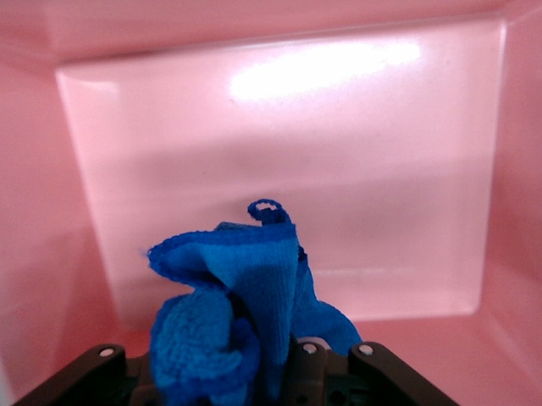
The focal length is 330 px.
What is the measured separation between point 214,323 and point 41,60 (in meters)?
0.209

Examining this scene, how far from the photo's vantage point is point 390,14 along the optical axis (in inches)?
7.36

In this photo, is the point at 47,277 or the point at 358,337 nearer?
the point at 358,337

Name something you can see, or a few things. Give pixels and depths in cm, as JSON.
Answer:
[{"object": "cloth", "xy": [238, 304], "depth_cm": 12.1}]

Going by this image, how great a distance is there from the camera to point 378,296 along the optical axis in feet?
0.864

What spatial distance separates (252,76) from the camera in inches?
8.61

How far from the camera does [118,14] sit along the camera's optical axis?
15.6 cm

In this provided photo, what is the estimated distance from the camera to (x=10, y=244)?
0.187m

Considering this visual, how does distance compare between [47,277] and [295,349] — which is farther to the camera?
[47,277]

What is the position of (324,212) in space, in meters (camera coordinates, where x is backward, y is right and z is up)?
(-0.242, 0.038, -0.006)

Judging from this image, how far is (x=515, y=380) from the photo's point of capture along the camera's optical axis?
20.8 cm

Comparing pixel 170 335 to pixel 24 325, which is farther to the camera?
pixel 24 325

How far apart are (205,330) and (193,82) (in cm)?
17.7

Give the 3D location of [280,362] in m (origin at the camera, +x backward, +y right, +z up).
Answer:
(-0.107, 0.003, -0.052)

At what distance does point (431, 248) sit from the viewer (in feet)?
0.820

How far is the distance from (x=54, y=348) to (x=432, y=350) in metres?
0.262

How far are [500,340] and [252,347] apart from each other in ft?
0.728

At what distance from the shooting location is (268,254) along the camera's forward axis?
0.127 metres
